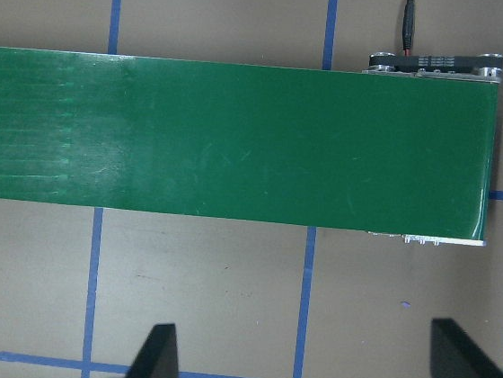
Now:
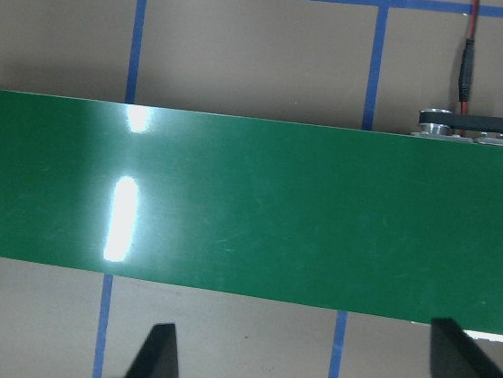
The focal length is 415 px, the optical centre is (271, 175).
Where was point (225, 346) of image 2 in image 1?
[209, 277]
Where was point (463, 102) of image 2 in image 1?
[406, 49]
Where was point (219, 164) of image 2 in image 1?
[200, 103]
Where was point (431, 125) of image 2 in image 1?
[379, 66]
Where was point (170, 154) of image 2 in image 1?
[155, 97]
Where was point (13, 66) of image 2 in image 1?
out of view
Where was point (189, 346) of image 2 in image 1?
[176, 280]
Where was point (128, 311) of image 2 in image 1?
[119, 252]
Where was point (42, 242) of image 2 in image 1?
[39, 182]
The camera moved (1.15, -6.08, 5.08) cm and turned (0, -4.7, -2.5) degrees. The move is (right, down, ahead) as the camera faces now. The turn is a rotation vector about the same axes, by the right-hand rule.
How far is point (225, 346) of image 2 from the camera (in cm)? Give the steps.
Same point in image 1: (209, 277)
Lens distortion: small
Corrected for the turn = (209, 277) rotated by (0, 4.7, 2.5) degrees = (239, 274)
Parallax in y = 274 − 346 = -72 px
Pixels from centre = 274 − 175 = 99 px
Depth = (focal length × move down − pixels from centre × move ahead) ÷ parallax = (415 × (-6.08) − 99 × 5.08) ÷ (-72) = (-2523.2 − 502.92) ÷ (-72) = -3026.12 ÷ (-72) = 42.0 cm
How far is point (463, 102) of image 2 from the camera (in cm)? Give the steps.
Same point in image 1: (406, 49)
Lens distortion: small
Corrected for the turn = (406, 49) rotated by (0, 4.7, 2.5) degrees = (450, 52)
Parallax in y = 52 − 102 = -50 px
Pixels from centre = 52 − 175 = -123 px
Depth = (focal length × move down − pixels from centre × move ahead) ÷ parallax = (415 × (-6.08) − (-123) × 5.08) ÷ (-50) = (-2523.2 − (-624.84)) ÷ (-50) = -1898.36 ÷ (-50) = 38.0 cm
